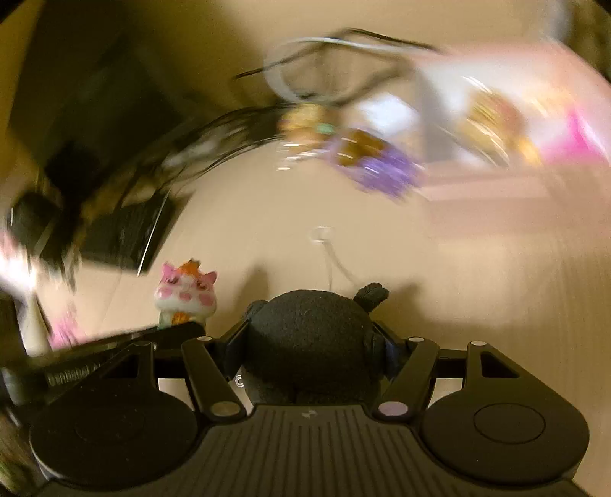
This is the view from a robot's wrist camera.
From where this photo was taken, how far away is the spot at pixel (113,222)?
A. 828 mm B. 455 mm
B
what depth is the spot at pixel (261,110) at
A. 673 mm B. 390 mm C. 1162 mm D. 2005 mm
B
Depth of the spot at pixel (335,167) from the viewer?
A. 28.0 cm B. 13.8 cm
A
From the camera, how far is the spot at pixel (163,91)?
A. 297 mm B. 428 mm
A
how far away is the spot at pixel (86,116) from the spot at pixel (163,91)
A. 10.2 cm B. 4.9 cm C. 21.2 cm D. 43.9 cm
C
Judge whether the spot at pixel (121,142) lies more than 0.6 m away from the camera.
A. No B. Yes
A
